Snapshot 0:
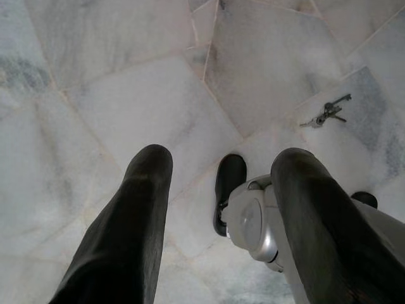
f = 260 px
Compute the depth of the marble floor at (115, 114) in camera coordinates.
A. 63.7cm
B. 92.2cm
A.
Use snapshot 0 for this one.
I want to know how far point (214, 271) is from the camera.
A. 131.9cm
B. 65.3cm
B.
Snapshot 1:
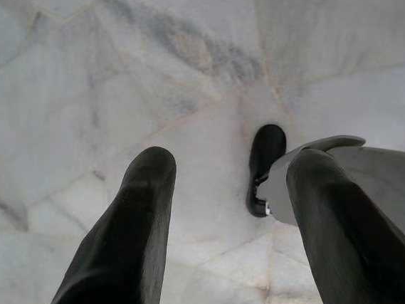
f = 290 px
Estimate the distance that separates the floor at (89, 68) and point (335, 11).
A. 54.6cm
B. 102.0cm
A.
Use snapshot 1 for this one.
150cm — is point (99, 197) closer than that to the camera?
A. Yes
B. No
A.
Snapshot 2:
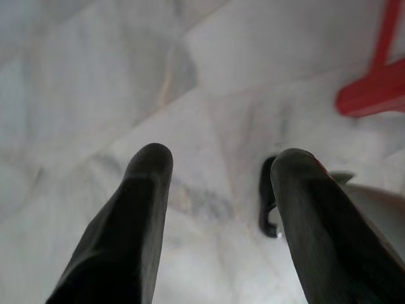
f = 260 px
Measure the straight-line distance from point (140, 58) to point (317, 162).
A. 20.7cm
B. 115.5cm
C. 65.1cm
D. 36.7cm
C.
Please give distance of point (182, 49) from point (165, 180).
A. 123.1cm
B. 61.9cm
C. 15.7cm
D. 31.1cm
B.
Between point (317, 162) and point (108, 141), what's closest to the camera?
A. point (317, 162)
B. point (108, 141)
A.
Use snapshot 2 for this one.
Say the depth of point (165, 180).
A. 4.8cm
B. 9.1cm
B.
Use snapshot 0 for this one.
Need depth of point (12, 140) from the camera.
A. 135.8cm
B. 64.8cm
B.
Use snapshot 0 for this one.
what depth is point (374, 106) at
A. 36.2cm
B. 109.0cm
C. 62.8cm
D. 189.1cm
C.
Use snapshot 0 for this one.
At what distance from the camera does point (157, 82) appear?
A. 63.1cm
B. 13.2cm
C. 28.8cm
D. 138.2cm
A.
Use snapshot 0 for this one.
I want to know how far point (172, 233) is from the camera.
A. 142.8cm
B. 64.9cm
B.
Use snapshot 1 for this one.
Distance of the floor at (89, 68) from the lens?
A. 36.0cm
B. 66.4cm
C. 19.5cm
B.
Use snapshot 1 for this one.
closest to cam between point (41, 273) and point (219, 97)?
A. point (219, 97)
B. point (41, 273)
A.
